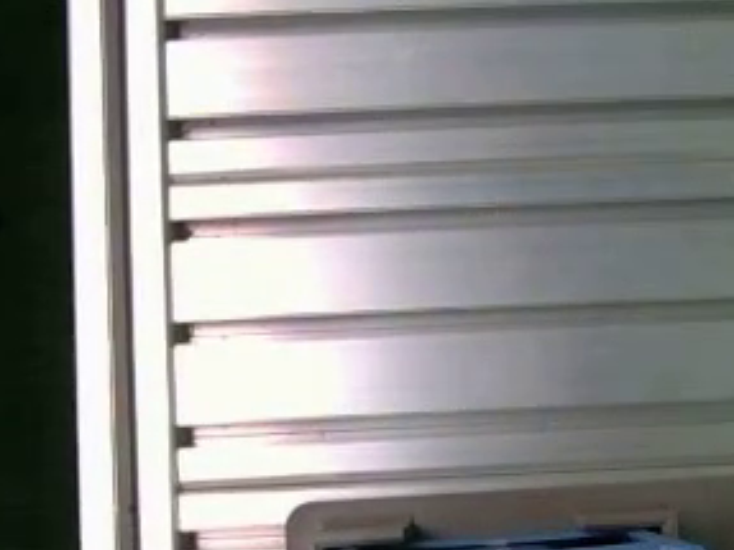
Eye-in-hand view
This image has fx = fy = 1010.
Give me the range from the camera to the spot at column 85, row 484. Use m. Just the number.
0.40
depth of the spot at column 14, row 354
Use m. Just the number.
1.28
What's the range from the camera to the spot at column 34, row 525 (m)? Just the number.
1.24
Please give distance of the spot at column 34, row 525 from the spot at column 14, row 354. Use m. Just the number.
0.21
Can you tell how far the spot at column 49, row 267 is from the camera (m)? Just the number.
1.30
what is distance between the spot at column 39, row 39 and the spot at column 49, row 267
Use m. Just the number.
0.28
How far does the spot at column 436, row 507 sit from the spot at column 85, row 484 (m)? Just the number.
0.13
